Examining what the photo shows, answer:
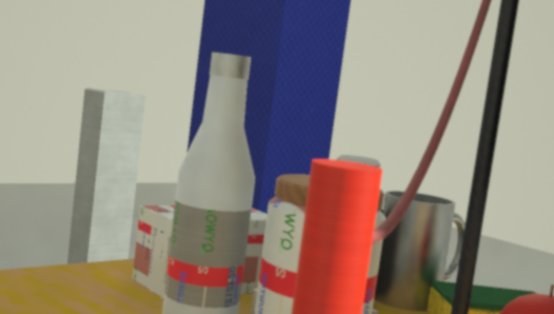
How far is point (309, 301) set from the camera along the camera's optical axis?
0.290 m

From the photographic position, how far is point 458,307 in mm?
581

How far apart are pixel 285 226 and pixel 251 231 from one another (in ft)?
0.716

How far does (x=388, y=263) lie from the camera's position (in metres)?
0.813

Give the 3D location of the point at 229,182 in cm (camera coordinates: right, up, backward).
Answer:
(-3.6, -1.9, -58.4)

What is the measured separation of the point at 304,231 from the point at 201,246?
0.303 meters

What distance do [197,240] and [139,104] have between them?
4.717 feet

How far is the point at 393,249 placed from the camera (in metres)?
0.809

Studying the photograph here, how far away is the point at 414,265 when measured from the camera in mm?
801

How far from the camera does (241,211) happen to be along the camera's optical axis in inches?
23.42

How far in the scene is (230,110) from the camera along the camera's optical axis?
59.1 cm

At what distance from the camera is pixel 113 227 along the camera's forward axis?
198.6cm

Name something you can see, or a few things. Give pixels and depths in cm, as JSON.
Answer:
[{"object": "mug", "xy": [416, 251], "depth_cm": 79.9}, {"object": "bottle", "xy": [211, 222], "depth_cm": 58.5}]

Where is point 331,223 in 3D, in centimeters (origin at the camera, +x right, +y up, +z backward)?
(2.0, -2.4, -28.5)
